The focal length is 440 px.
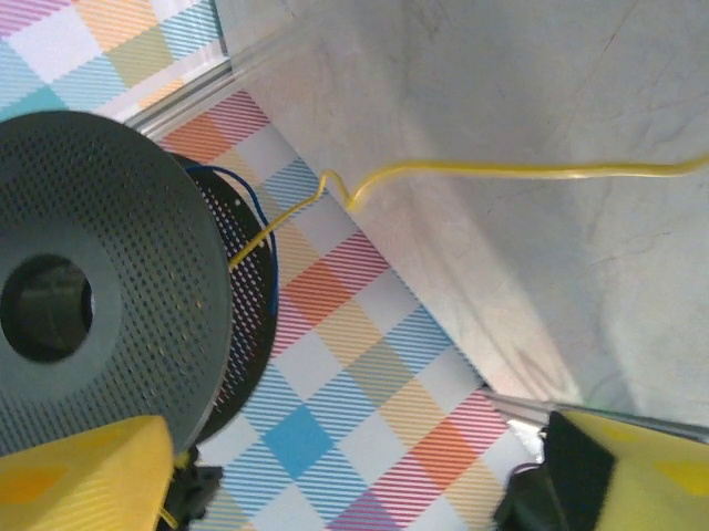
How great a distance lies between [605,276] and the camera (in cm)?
31.1

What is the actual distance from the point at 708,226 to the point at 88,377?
320mm

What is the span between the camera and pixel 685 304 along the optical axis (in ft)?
0.88

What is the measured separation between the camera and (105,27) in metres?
0.57

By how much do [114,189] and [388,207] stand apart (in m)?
0.40

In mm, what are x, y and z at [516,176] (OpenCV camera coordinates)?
(125, -68, 323)

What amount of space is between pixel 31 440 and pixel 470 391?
67.0cm

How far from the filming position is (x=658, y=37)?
188 mm

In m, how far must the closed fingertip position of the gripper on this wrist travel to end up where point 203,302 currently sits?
0.12

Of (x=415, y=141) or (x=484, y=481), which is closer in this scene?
(x=415, y=141)

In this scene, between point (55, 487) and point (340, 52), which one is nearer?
point (55, 487)

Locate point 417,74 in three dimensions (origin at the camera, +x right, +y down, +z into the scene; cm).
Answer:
(5.4, -15.2, 34.2)

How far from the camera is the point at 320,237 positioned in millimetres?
778

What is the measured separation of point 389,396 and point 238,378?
0.53 metres

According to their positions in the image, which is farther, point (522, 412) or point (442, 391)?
point (442, 391)

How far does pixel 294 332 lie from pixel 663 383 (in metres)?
0.53

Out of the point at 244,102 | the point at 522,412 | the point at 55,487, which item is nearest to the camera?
the point at 55,487

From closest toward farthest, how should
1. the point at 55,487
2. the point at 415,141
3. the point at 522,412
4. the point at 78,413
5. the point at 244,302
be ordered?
the point at 55,487
the point at 78,413
the point at 244,302
the point at 415,141
the point at 522,412

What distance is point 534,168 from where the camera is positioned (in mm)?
302

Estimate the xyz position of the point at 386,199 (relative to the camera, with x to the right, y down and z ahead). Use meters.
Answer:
(0.047, -0.086, 0.556)

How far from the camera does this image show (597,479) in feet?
0.24

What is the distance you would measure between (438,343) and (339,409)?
0.673ft

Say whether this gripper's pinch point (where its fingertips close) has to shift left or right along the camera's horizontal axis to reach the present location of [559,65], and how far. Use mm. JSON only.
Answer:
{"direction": "right", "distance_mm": 113}

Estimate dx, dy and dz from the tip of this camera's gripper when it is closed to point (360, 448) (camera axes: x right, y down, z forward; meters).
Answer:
(0.017, 0.265, 0.624)

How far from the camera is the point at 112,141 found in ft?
0.68

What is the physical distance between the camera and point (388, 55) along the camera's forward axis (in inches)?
14.04

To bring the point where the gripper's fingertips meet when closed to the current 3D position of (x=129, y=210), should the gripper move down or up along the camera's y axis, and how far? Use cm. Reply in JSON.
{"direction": "up", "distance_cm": 6.2}
